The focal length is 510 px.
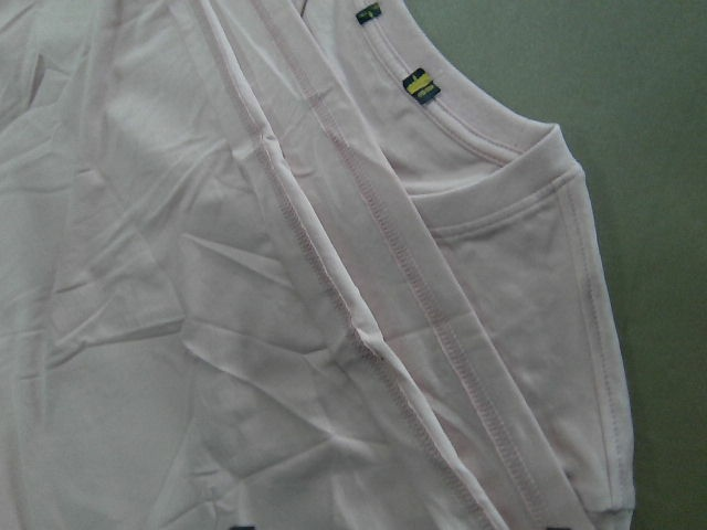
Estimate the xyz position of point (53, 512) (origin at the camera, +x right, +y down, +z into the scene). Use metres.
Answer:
(-0.174, 0.144, 0.294)

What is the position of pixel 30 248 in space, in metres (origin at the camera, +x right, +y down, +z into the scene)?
(-0.205, -0.009, 0.323)

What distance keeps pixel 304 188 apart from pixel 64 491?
0.734 feet

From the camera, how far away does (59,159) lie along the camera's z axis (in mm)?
322

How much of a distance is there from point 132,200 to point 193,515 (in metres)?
0.176

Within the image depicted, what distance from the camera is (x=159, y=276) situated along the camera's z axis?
0.932 ft

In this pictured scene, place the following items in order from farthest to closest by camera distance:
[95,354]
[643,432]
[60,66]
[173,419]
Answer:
[60,66]
[95,354]
[173,419]
[643,432]

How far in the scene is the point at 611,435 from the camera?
0.199 m

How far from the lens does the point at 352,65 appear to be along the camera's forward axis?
0.837ft

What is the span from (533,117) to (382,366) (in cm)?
12.8

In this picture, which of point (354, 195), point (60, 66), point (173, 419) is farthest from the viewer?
point (60, 66)

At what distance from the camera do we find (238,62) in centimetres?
28.0

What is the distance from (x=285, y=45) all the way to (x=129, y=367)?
0.195 m

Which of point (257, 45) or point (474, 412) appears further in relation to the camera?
point (257, 45)

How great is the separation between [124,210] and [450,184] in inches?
7.47

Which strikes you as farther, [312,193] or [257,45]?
[257,45]

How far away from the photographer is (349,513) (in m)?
0.232

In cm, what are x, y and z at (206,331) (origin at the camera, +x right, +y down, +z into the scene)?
(-7.9, 3.6, 27.0)

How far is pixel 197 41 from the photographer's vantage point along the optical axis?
0.957ft

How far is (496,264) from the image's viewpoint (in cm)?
22.1

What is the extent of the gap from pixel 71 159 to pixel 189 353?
5.93 inches

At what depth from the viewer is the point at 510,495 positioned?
20.9cm

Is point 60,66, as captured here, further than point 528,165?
Yes
